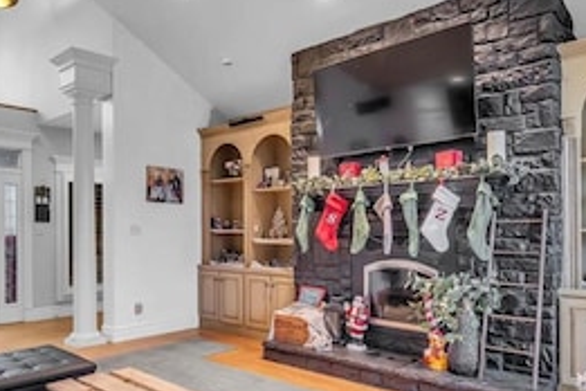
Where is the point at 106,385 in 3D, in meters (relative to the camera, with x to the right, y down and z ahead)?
(-0.98, 0.99, 2.63)

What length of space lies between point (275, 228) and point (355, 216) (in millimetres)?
1552

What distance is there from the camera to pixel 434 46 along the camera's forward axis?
14.3 ft

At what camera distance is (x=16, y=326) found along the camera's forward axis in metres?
6.17

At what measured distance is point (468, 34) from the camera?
4211 millimetres

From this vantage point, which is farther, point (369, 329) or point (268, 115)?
point (268, 115)

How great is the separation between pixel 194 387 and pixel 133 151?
278 cm

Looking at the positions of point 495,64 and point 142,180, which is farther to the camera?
point 142,180

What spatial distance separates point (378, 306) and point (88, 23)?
14.4ft

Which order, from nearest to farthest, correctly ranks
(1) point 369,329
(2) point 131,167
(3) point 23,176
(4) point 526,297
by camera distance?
(4) point 526,297 < (1) point 369,329 < (2) point 131,167 < (3) point 23,176

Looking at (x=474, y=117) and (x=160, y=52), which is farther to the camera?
(x=160, y=52)

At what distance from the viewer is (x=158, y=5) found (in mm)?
5041

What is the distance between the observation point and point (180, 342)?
17.6 feet

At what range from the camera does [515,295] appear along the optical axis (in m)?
3.96

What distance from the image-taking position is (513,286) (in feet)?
13.0

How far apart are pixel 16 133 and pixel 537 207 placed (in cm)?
593

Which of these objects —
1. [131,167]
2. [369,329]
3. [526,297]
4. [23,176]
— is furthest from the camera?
[23,176]

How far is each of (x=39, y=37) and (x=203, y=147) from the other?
273cm

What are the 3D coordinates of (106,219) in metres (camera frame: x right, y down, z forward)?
(-2.01, 0.26, 5.41)

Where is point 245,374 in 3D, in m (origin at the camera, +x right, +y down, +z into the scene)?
(-0.43, 1.48, 4.30)

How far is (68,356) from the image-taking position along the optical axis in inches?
127

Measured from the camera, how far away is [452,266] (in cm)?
428

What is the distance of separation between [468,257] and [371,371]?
1145mm
